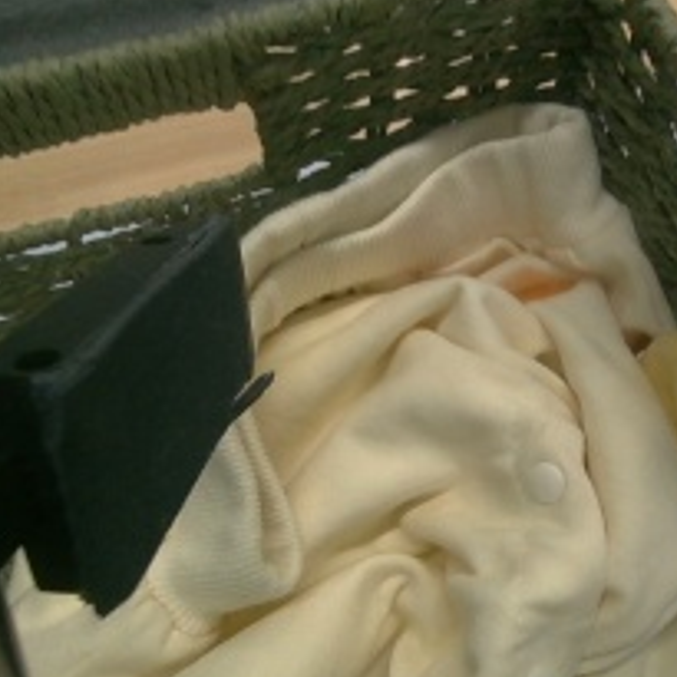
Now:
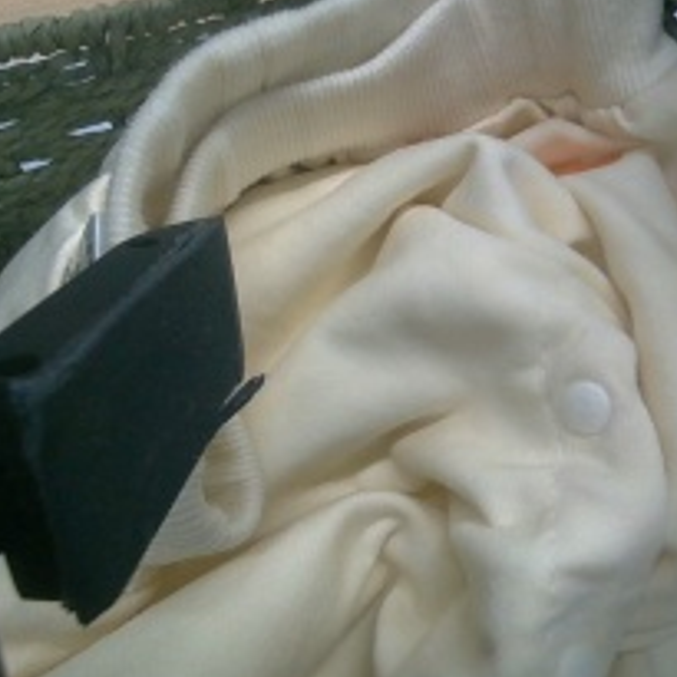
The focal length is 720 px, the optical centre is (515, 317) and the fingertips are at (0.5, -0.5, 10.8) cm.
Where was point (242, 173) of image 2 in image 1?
[285, 306]
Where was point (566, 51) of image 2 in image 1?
[529, 207]
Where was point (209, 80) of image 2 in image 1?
[265, 247]
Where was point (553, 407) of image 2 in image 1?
[521, 483]
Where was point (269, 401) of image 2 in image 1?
[306, 482]
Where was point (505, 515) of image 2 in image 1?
[487, 566]
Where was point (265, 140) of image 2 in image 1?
[303, 282]
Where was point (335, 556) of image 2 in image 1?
[358, 604]
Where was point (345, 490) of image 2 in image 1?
[365, 553]
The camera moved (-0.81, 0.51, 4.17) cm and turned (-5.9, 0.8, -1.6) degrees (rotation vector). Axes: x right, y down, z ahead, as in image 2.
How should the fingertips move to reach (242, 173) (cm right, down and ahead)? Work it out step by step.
Match in image 1: (285, 306)
Lens distortion: small
Without the rotation = (285, 306) rotated by (5.9, -0.8, 1.6) degrees = (274, 225)
Parallax in y = 225 - 173 = 52 px
Pixels from centre = 225 - 317 = -92 px
Depth = (focal length * move down - pixels from centre * move ahead) / parallax = (720 * 0.51 - (-92) * 4.17) / 52 = (367.2 - (-383.64)) / 52 = 750.84 / 52 = 14.4 cm
Right of the camera = (x - centre x) * depth / focal length = (242 - 515) * 14.4 / 720 = -5.5 cm
Down from the camera = (y - centre y) * depth / focal length = (173 - 317) * 14.4 / 720 = -2.9 cm
From the fingertips = (right, down, depth) - fingertips = (-5.5, -2.9, 14.4) - (0.5, -0.5, 10.8) = (-6.0, -2.4, 3.6) cm
Is that point where the fingertips would close? no
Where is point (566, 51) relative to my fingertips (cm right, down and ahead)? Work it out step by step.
Match in image 1: (529, 207)
Lens distortion: small
Without the rotation = (529, 207) rotated by (5.9, -0.8, 1.6) degrees = (523, 130)
Parallax in y = 130 - 51 = 79 px
Pixels from centre = 130 - 317 = -187 px
Depth = (focal length * move down - pixels from centre * move ahead) / parallax = (720 * 0.51 - (-187) * 4.17) / 79 = (367.2 - (-779.79)) / 79 = 1146.99 / 79 = 14.5 cm
Right of the camera = (x - centre x) * depth / focal length = (566 - 515) * 14.5 / 720 = 1.0 cm
Down from the camera = (y - centre y) * depth / focal length = (51 - 317) * 14.5 / 720 = -5.4 cm
From the fingertips = (right, down, depth) - fingertips = (1.0, -5.4, 14.5) - (0.5, -0.5, 10.8) = (0.5, -4.9, 3.7) cm
Is that point where the fingertips would close? no
